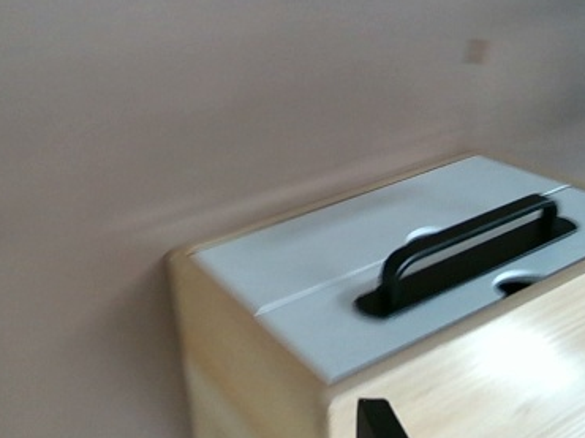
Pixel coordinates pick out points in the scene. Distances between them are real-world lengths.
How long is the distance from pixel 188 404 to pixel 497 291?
0.29m

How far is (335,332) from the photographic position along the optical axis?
388mm

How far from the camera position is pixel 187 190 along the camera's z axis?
1.561 ft

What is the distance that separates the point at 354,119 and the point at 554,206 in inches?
6.85

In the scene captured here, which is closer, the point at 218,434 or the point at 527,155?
the point at 218,434

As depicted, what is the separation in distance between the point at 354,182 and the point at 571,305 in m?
0.21

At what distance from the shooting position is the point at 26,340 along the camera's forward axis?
441mm

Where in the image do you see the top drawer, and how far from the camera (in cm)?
(324,339), 38.1 cm

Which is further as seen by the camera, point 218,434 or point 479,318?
point 218,434

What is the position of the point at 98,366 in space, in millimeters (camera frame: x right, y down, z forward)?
(-156, 119, 486)

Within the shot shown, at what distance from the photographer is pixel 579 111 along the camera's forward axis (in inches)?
29.14

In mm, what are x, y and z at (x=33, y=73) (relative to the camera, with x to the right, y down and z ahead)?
(-168, -95, 378)

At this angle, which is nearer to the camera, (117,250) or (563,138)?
(117,250)

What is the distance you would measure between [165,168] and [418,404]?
0.24 m

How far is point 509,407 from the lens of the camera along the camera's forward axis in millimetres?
439

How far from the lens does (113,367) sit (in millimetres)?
494

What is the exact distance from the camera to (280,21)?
470 millimetres

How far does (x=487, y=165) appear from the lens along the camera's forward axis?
1.984 feet
